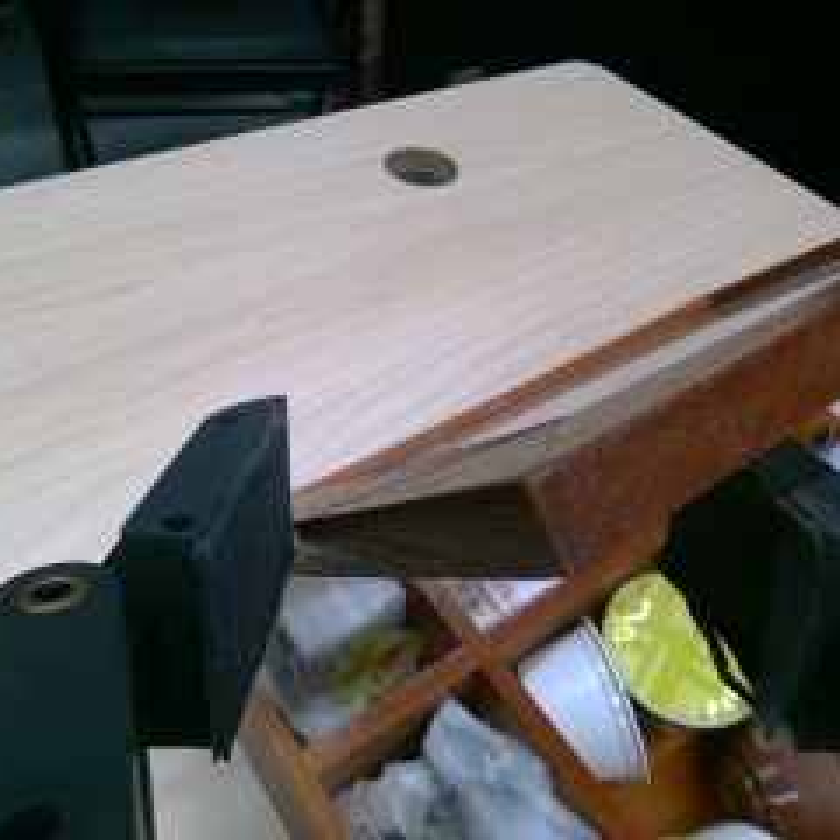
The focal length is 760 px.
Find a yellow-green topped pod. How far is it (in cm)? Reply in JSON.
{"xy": [663, 649], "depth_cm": 24.4}
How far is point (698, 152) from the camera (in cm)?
57.1
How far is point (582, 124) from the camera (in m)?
0.58
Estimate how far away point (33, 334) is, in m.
0.36
